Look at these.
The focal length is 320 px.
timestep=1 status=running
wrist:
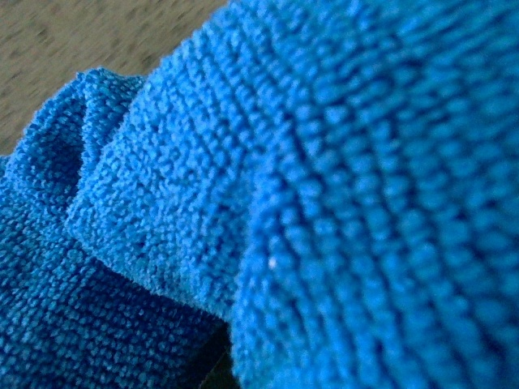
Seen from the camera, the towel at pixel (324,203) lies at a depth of six centimetres.
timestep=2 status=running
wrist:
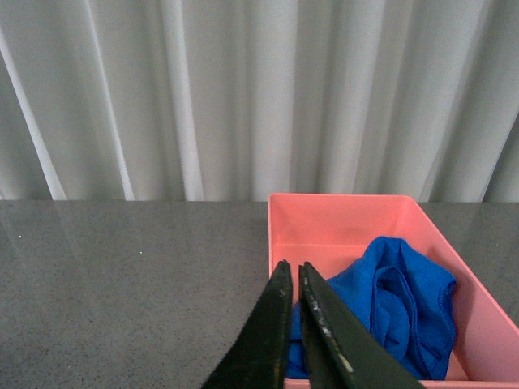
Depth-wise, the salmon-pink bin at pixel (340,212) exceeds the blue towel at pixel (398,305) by seventeen centimetres.
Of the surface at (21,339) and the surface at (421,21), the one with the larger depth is the surface at (421,21).
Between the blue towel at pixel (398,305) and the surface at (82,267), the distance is forty-nine centimetres.
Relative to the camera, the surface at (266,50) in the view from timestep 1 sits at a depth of six centimetres.
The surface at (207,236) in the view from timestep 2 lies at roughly sixty-two centimetres from the camera.
